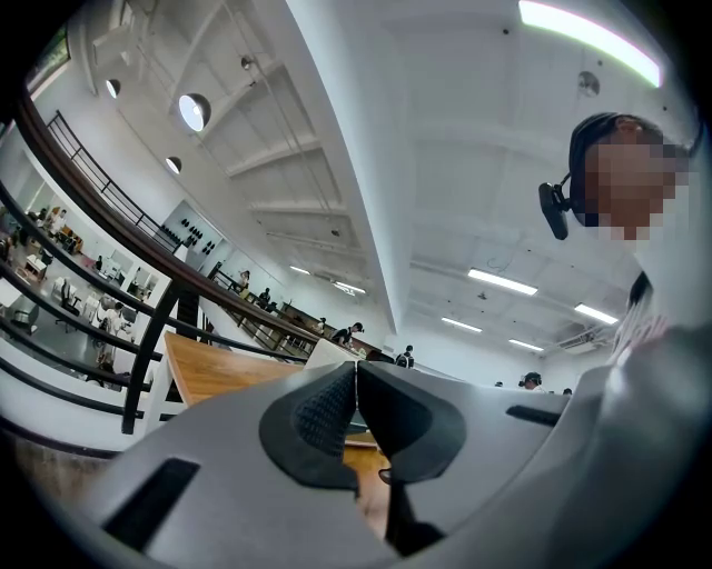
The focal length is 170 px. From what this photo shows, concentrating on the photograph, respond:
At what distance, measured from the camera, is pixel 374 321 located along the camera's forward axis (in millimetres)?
5647

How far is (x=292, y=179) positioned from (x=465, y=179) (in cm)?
358.4

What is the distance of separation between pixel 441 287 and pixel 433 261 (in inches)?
34.33

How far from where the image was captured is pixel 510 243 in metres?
2.348

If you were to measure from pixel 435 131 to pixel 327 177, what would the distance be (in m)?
2.189

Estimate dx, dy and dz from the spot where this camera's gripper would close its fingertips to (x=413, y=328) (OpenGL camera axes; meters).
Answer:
(1.991, -1.578, -5.309)

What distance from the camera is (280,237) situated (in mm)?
5699

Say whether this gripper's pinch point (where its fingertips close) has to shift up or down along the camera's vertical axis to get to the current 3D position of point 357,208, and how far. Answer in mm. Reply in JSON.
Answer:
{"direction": "up", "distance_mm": 698}

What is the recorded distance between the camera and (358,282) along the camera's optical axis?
5816 mm

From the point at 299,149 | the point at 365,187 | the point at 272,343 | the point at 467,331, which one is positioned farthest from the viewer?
the point at 467,331

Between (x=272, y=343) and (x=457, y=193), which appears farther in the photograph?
(x=272, y=343)

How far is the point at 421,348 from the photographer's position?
503.5 cm

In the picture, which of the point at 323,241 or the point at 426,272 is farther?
the point at 323,241

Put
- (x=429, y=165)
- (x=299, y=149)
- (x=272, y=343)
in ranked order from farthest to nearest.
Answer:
(x=272, y=343)
(x=299, y=149)
(x=429, y=165)

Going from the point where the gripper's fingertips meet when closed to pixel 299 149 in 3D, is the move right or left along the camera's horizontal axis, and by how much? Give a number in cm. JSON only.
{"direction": "left", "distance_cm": 103.9}

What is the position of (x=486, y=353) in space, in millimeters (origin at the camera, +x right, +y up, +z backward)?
(4233, -2361, -4322)

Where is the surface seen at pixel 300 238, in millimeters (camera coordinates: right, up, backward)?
(-1775, 1404, -5384)

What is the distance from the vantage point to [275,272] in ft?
21.642

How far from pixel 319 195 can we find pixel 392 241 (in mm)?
2359

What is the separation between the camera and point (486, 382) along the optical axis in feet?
12.848

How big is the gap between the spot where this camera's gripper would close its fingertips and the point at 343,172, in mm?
1361

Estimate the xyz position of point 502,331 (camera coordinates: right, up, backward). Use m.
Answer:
(4.853, -1.690, -4.355)

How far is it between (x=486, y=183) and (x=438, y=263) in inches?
81.76

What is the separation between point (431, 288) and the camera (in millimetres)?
4423

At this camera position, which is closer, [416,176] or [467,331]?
[416,176]

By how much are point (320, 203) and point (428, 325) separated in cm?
496.4

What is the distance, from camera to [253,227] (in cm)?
551.3
